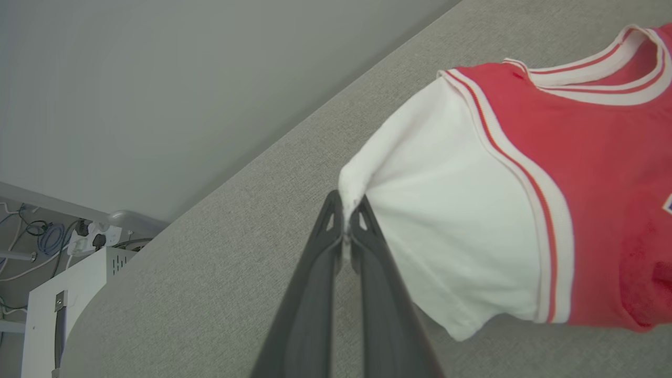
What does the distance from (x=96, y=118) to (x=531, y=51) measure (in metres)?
0.552

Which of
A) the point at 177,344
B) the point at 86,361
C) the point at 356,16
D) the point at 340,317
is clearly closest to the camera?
the point at 340,317

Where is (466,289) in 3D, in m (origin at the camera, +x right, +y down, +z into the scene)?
(0.066, 0.055, 0.127)

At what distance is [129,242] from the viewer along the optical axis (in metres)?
0.699

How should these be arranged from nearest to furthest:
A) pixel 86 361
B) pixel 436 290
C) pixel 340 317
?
pixel 436 290 < pixel 340 317 < pixel 86 361

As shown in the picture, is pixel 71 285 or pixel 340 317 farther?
pixel 71 285

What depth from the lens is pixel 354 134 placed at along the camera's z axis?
26.8 centimetres

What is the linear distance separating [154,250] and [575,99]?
1.405 ft

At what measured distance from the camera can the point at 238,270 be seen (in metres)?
0.235

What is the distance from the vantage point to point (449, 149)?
14.9cm

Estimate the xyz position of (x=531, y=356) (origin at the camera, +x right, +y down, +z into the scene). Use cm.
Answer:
(12.5, 11.2, 15.5)

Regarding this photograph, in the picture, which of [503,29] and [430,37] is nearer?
[503,29]

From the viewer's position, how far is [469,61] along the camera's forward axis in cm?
26.9

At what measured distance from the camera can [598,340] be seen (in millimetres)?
149

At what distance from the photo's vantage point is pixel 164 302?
24.6 centimetres

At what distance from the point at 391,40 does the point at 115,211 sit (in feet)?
2.174

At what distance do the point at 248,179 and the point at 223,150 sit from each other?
27.1cm

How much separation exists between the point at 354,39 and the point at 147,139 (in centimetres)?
41.5

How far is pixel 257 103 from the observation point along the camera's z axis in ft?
1.589

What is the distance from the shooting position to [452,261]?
4.97 inches

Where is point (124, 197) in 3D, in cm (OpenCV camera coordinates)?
(-39.7, 3.2, 47.2)

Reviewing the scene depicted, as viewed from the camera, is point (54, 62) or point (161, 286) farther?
point (54, 62)

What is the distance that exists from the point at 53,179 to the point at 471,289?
1.855ft
